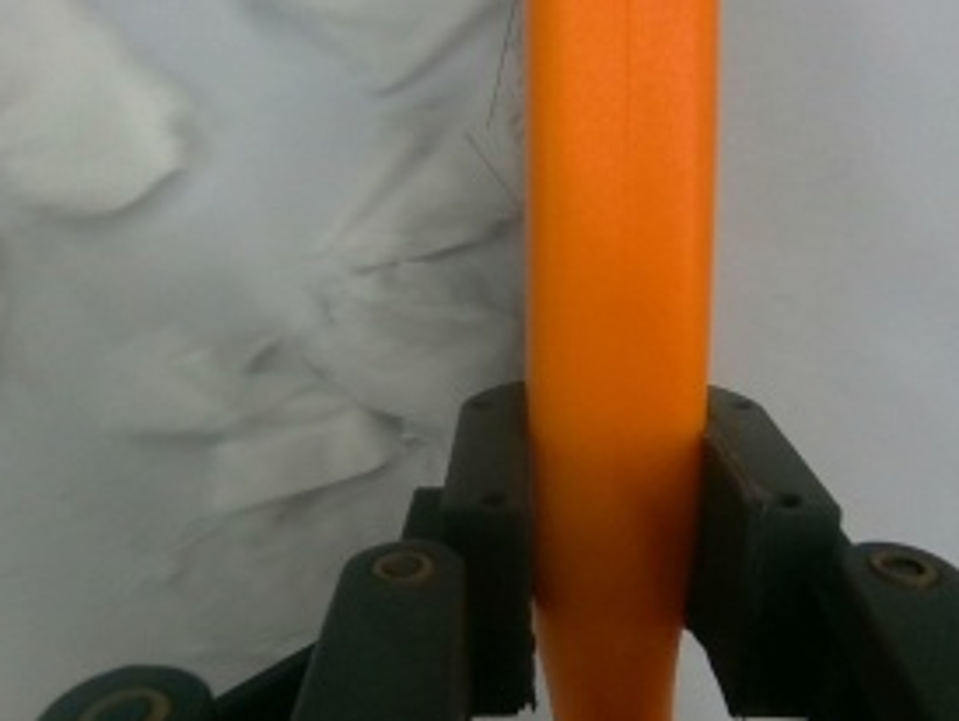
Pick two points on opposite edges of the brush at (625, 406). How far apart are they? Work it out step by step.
True span ≈ 2.1 cm
Edges: (526, 406), (705, 406)
Span in pixels = 705 - 526 = 179 px
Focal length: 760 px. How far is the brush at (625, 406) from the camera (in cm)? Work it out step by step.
Distance from the camera = focal length × true span / span in pixels = 760 × 2.1 / 179 = 8.9 cm
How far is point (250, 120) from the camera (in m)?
0.156
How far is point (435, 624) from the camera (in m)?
0.064
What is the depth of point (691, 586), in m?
0.095
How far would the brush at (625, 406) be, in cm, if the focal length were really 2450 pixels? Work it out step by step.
Distance from the camera = focal length × true span / span in pixels = 2450 × 2.1 / 179 = 28.7 cm
